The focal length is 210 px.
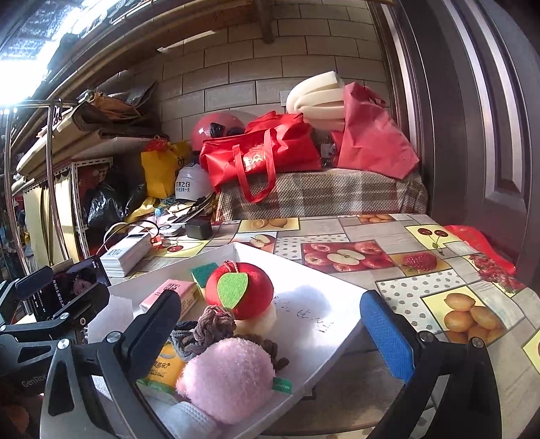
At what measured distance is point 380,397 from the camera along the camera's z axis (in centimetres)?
11.3

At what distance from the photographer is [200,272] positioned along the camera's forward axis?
0.938ft

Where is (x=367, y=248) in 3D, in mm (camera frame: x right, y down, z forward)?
(192, 56, 390)

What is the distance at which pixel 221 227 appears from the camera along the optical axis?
0.566 m

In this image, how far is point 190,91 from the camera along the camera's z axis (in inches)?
37.20

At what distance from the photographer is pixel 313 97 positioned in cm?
66.1

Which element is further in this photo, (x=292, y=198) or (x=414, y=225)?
(x=292, y=198)

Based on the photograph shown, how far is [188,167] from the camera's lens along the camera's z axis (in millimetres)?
831

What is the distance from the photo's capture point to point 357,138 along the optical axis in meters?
0.609

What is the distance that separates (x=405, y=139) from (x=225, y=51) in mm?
972

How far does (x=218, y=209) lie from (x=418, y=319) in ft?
2.226

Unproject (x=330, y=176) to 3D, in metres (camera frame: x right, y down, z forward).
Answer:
(0.193, -0.136, 0.656)

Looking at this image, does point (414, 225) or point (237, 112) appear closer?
point (414, 225)

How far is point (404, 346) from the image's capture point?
59 millimetres

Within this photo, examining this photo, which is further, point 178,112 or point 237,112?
point 178,112

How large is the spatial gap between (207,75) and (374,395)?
127.9 centimetres

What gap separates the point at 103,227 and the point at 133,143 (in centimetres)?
43.0
